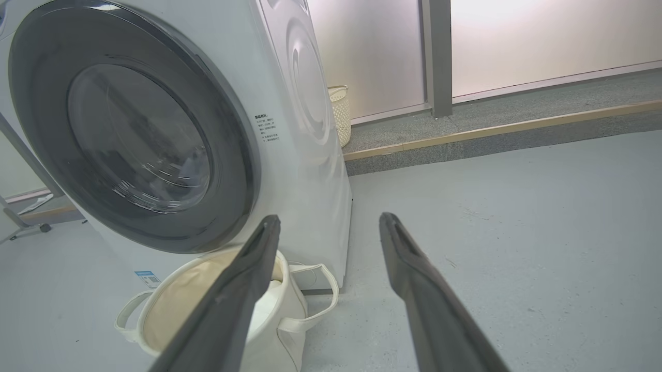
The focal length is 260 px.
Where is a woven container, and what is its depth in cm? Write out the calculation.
Position in the image: (336, 91)
Opposite edges: (337, 85), (345, 145)
Apparent size = sqrt((345 - 337)^2 + (145 - 85)^2) = 61 px
Actual size: about 27.2 cm
Depth = focal length * actual size / apparent size = 260 * 27.2 / 61 = 115.9 cm
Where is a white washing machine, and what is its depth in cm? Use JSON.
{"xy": [166, 107], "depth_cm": 45.8}
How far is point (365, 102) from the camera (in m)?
1.431
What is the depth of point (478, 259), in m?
0.674
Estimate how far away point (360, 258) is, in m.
0.776
